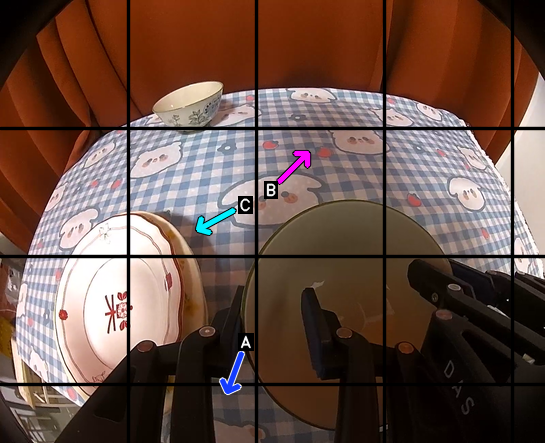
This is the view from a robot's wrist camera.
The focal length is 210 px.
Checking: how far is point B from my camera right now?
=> approximately 269 mm
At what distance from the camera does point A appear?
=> approximately 137 mm
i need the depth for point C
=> approximately 214 mm
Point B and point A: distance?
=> approximately 288 mm
